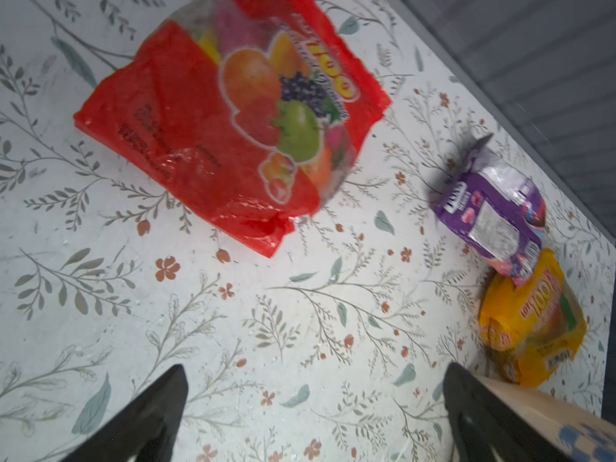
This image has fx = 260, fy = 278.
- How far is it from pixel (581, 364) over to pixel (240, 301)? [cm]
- Roughly 64.8 cm
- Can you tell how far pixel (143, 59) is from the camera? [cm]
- Roughly 14.1 cm
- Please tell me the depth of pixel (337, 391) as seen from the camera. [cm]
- Roughly 24.8 cm
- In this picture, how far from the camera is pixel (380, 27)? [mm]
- Roughly 283 mm
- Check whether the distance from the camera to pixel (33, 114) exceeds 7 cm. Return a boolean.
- True
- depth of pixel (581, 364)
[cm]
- Roughly 47.0 cm
